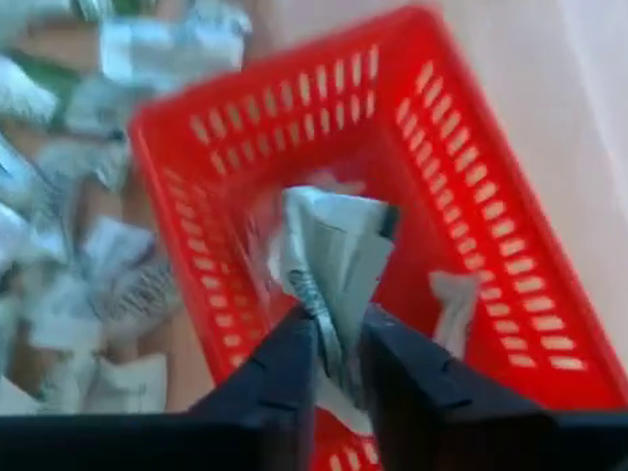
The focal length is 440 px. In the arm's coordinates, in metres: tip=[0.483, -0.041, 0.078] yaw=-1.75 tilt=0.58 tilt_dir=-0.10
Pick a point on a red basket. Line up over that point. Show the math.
Red basket: at (363, 101)
Going straight down, the gripper lands at: (341, 319)
Offset right in the image: about 0.013 m
Offset up in the image: about 0.094 m
Image right, in the arm's axes = (cos(yaw), sin(yaw)) = (cos(-1.75), sin(-1.75)) = (-0.178, -0.984)
Image up, in the arm's axes = (-sin(yaw), cos(yaw)) = (0.984, -0.178)
Move = offset right * image right + offset up * image up = 0.013 * (-0.178, -0.984) + 0.094 * (0.984, -0.178) = (0.090, -0.030) m
New position = tip + move = (0.483, -0.041) + (0.090, -0.030) = (0.573, -0.071) m
Distance to move = sqrt(0.090^2 + (-0.030)^2) = 0.095 m
Lined up already (within 0.02 m)? 0.095 >= 0.02, so no
